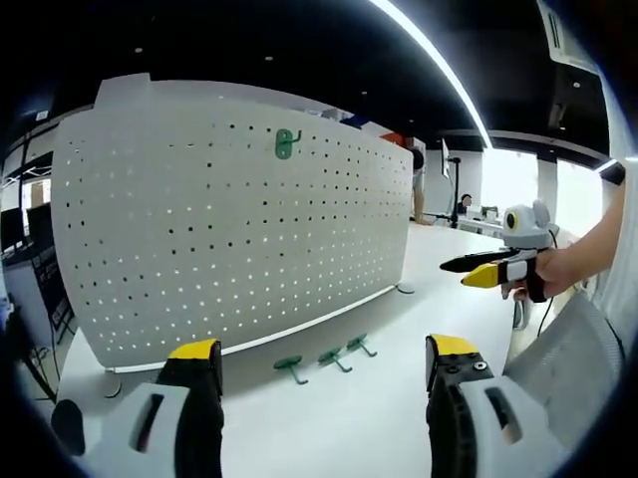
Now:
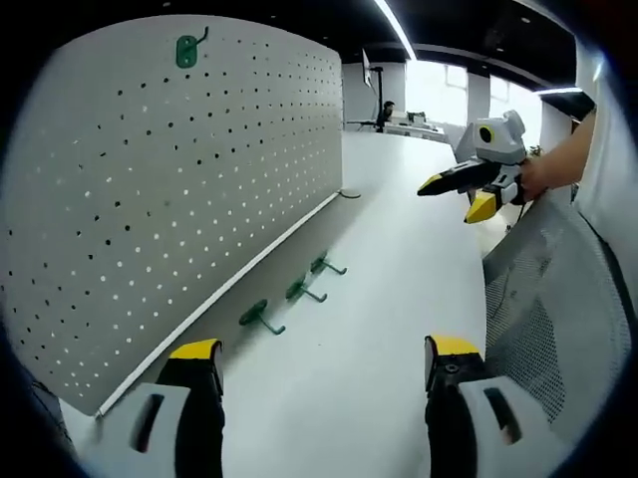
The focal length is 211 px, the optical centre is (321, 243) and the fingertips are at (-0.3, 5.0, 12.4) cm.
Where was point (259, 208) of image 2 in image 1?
[320, 272]
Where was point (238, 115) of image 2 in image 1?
[319, 192]
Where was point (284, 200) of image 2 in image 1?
[344, 272]
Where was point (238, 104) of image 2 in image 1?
[320, 184]
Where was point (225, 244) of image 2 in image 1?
[270, 295]
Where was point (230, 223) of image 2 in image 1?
[280, 279]
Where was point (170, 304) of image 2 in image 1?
[224, 330]
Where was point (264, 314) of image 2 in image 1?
[295, 367]
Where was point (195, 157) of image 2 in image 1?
[275, 217]
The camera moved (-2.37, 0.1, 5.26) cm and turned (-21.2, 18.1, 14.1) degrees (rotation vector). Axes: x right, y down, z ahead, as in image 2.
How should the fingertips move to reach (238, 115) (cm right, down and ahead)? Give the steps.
Same point in image 1: (319, 192)
Lens distortion: too large to triangulate
Depth by eye ≈ 21.5 cm
Right of the camera ≈ -10.4 cm
Down from the camera ≈ -16.2 cm
Offset = (right, down, depth) - fingertips = (-10.4, -16.2, 21.5) - (-0.3, 5.0, 12.4) = (-10.1, -21.2, 9.1) cm
Would the fingertips close on that exact spot? no
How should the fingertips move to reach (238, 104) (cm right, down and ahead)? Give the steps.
Same point in image 1: (320, 184)
Lens distortion: too large to triangulate
Depth by eye ≈ 20.7 cm
Right of the camera ≈ -10.4 cm
Down from the camera ≈ -17.4 cm
Offset = (right, down, depth) - fingertips = (-10.4, -17.4, 20.7) - (-0.3, 5.0, 12.4) = (-10.1, -22.4, 8.3) cm
Would the fingertips close on that exact spot? no
